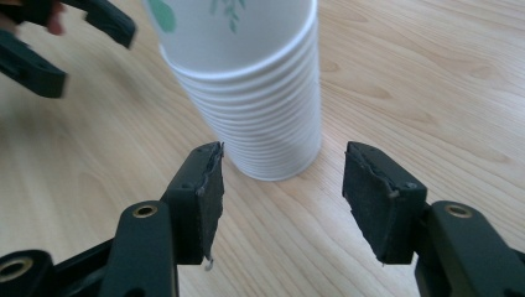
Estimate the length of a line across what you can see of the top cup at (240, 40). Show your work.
Real size ≈ 5.5 cm
Edges: (160, 40), (300, 40)
Apparent size = 300 - 160 = 140 px
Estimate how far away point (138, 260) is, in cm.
5.3
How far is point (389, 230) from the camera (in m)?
0.073
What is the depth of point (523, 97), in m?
0.188
